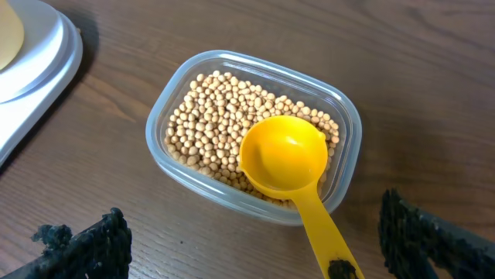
In the gripper's frame of reference, is the bowl at (x=284, y=81) up or down from the jaws' axis, and how much? Answer: up: 2.5 centimeters
What's the left-right separation from the fingertips to the yellow scoop at (x=284, y=153)? Answer: right: 3.3 centimeters
How far do I need to slide sideways to line up with the bowl at (x=284, y=81)? Answer: right: 3.3 centimeters
Moving forward 10 centimeters along where it's aimed, does the hand stay short of the bowl at (x=284, y=81)? (yes/no) Answer: yes
